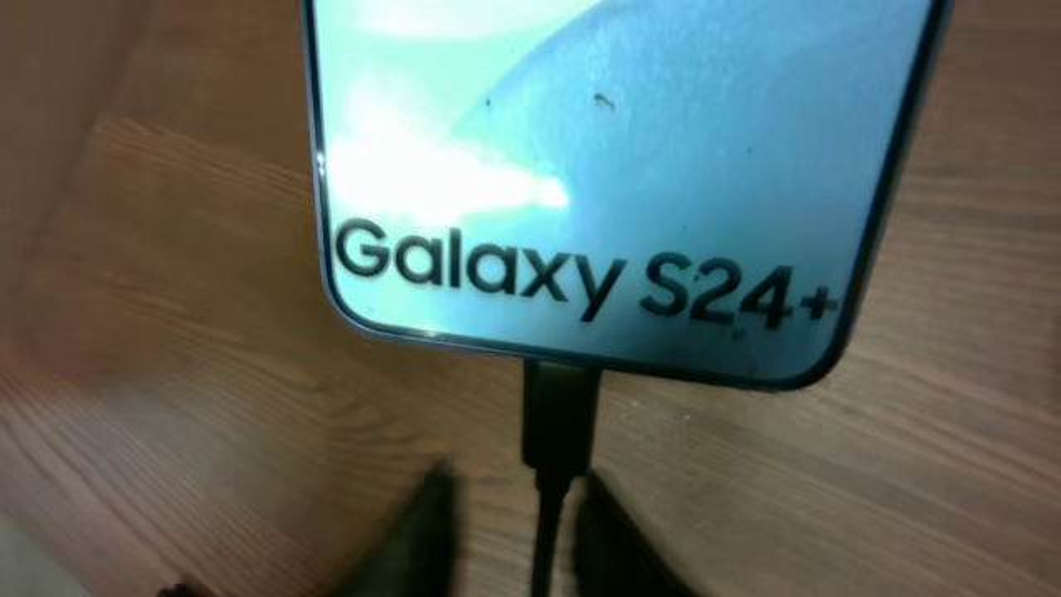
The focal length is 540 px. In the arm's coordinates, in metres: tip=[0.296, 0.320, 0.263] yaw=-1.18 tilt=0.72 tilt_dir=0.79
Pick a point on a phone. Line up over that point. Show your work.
Phone: at (609, 165)
Going straight down, the gripper lands at: (662, 441)
Offset right in the image ≈ 0.023 m (as if seen from straight overhead; perspective puts the point's pixel left of the landing spot)
Offset up in the image ≈ 0.043 m
Image right, in the arm's axes = (cos(yaw), sin(yaw)) = (cos(-1.18), sin(-1.18)) = (0.381, -0.925)
Image up, in the arm's axes = (-sin(yaw), cos(yaw)) = (0.925, 0.381)
Move = offset right · image right + offset up · image up = 0.023 · (0.381, -0.925) + 0.043 · (0.925, 0.381) = (0.049, -0.005) m
Goal = tip + move = (0.296, 0.320) + (0.049, -0.005) = (0.345, 0.315) m
Length of the move = √(0.049² + (-0.005)²) = 0.049 m
Already lined up (within 0.02 m)? 0.049 ≥ 0.02, so no
